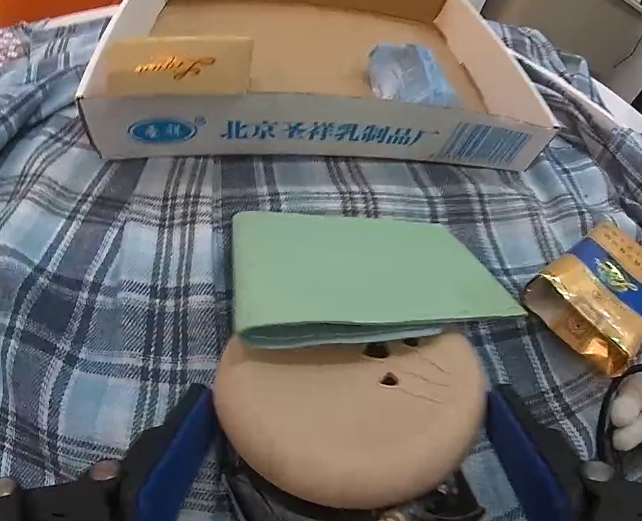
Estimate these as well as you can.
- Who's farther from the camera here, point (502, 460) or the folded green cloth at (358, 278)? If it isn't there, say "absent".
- the folded green cloth at (358, 278)
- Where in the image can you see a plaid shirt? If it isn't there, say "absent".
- (26, 265)
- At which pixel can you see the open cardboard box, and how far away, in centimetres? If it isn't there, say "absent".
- (319, 138), 17.9 cm
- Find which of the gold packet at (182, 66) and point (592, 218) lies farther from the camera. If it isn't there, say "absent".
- point (592, 218)
